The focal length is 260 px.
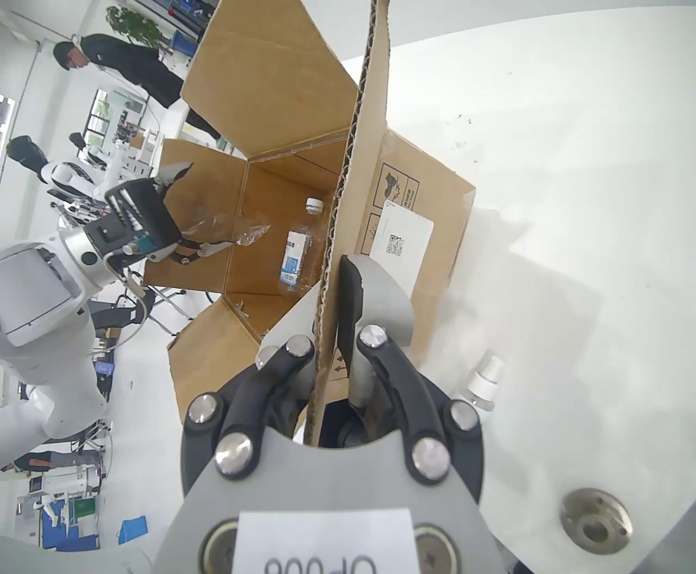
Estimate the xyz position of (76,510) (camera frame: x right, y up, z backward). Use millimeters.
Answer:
(-3802, -3369, -3341)

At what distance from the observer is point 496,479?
26.1cm

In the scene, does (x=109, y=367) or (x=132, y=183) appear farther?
(x=109, y=367)

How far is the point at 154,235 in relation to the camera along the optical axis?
24.4 cm

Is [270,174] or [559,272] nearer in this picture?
[559,272]

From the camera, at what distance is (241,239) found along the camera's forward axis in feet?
1.43

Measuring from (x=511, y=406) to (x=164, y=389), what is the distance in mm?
3215

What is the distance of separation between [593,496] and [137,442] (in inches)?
161.89

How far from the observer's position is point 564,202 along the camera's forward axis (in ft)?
0.85

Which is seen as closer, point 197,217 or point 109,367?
point 197,217

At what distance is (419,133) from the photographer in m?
0.40

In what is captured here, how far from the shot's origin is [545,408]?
24.5 centimetres

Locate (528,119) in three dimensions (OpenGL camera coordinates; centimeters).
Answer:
(23.3, 19.5, -29.4)

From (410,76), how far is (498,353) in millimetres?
464

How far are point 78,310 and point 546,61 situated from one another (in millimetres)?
640

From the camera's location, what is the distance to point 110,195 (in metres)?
0.23

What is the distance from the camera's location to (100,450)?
145.92 inches

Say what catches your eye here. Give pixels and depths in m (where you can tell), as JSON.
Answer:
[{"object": "round metal fitting", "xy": [594, 523], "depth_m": 0.187}, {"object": "small white spray bottle", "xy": [485, 376], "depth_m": 0.266}, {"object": "clear bottle", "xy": [296, 255]}]
